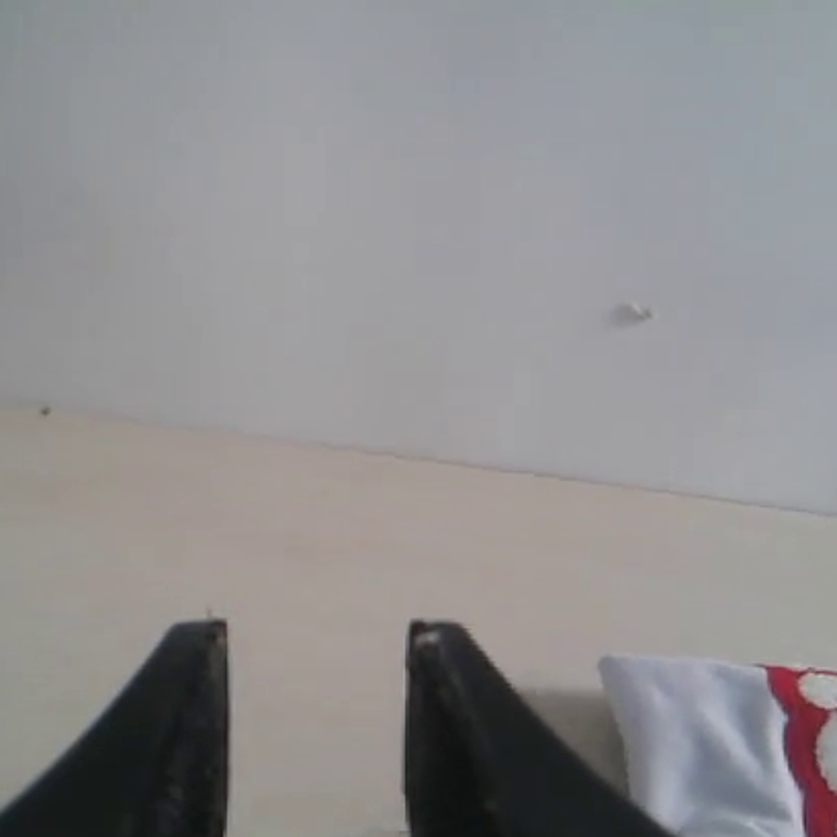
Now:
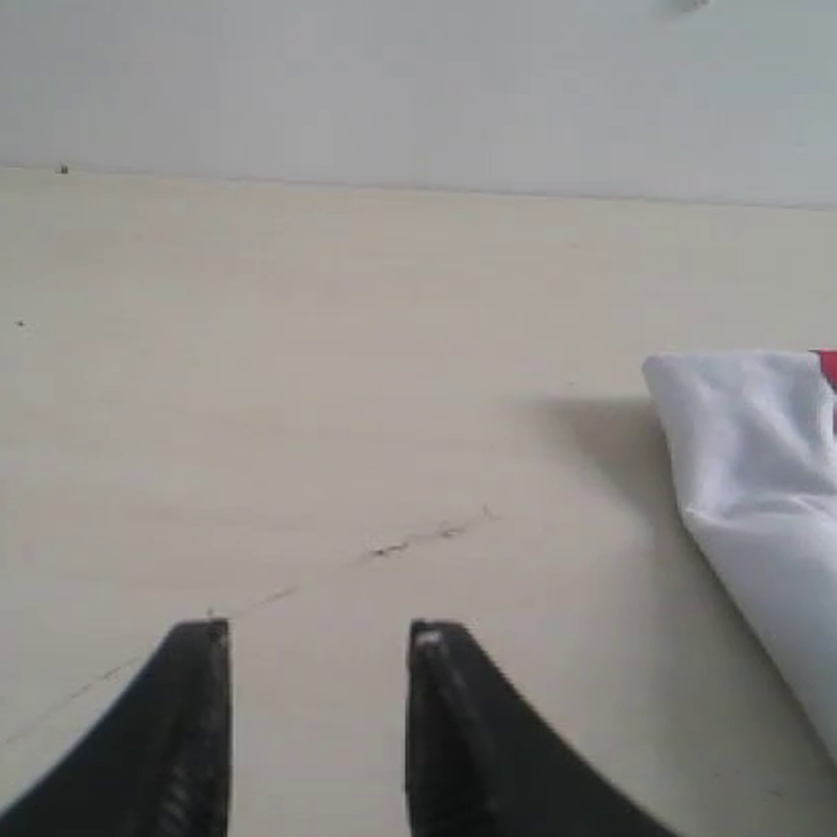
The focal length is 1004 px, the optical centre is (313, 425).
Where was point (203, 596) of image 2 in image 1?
out of view
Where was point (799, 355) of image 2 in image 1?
[747, 668]
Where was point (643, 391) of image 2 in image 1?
[597, 687]
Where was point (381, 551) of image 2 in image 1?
out of view
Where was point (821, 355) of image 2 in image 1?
[769, 670]
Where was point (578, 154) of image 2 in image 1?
[536, 437]
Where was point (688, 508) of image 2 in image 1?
hidden
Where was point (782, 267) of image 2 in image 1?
[728, 563]
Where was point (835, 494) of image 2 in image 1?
[787, 819]
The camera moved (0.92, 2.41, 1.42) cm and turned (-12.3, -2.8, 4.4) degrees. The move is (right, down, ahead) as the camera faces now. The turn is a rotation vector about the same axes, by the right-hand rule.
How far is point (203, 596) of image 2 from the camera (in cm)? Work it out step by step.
In image 1: out of view, so can't triangulate
Depth ≈ 36.5 cm
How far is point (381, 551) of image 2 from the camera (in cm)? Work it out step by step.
In image 1: out of view, so can't triangulate
Depth ≈ 38.6 cm
